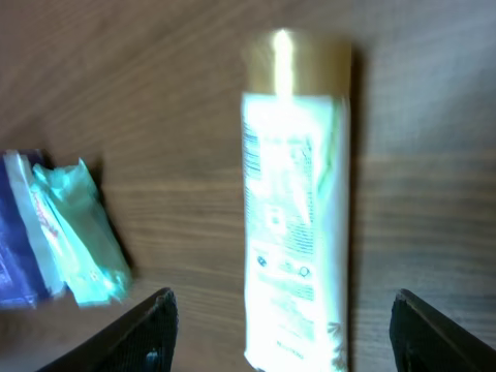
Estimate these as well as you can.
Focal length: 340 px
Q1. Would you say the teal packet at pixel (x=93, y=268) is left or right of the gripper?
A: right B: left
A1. B

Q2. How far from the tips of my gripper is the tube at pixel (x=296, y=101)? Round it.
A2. 3 inches

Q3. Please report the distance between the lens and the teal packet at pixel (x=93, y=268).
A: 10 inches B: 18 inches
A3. A

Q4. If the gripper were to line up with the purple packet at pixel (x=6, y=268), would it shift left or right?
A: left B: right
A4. A

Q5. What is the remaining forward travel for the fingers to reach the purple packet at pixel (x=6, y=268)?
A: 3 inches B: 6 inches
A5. B

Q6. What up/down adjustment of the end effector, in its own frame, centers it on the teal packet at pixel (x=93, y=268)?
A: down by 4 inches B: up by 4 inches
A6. A

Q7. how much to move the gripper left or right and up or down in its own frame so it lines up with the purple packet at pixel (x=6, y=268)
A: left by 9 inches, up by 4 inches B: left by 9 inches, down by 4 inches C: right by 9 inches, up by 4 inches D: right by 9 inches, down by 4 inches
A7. B

